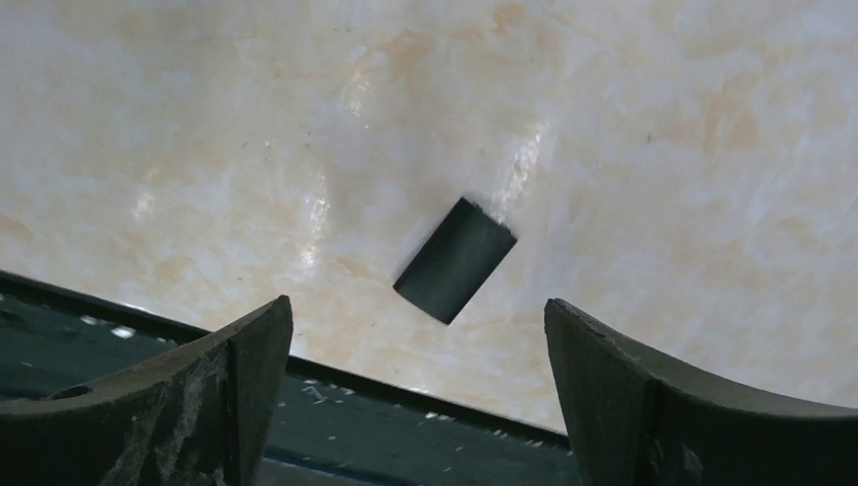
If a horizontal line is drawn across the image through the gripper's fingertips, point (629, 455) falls below it.
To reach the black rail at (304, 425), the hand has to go left.
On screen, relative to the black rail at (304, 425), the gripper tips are higher.
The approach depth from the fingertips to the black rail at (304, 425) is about 0.4 inches.
